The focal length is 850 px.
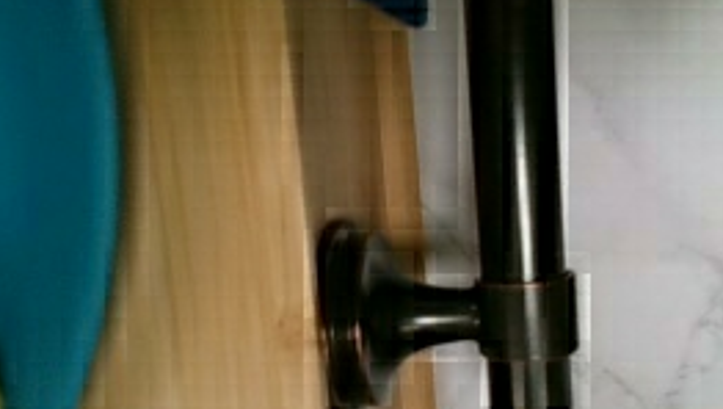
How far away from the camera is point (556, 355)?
0.662 ft

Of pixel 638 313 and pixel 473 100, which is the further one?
pixel 638 313

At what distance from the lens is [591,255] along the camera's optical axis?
0.935 feet

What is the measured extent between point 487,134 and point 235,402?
0.273 feet

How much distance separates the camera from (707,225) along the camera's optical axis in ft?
0.897

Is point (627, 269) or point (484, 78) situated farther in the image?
point (627, 269)

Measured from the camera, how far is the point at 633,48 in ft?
0.900

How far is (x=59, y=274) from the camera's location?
0.543ft

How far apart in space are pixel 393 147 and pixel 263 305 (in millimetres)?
112

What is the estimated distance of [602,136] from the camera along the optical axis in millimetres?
280

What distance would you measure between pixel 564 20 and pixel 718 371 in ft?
0.426

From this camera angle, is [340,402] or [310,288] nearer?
[310,288]

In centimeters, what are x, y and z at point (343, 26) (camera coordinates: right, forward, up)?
(-0.5, 23.5, 4.8)

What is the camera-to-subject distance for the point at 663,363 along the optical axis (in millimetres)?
282

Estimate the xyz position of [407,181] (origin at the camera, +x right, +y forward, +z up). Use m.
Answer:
(0.015, 0.284, 0.008)

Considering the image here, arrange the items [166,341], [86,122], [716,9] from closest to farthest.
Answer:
1. [86,122]
2. [166,341]
3. [716,9]

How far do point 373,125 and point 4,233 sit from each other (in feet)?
0.374

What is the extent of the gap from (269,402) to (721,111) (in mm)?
179

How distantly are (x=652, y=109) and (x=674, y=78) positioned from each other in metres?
0.012

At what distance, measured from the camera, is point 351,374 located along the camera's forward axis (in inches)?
7.82

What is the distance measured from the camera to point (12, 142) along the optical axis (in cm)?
17.6

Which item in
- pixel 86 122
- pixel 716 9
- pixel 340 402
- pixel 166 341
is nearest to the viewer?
pixel 86 122

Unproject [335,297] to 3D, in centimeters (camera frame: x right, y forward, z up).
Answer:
(-0.6, 19.7, -2.1)
